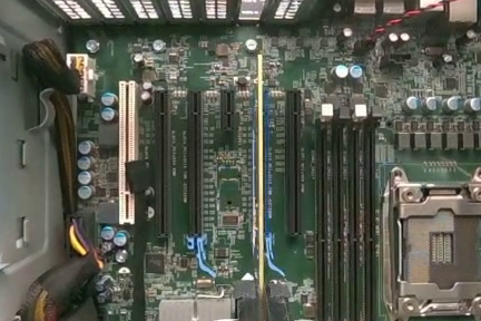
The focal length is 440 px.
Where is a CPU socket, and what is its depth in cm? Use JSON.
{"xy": [440, 227], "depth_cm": 27.7}
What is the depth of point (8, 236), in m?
0.201
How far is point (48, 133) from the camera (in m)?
0.249
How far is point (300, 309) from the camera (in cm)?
27.6
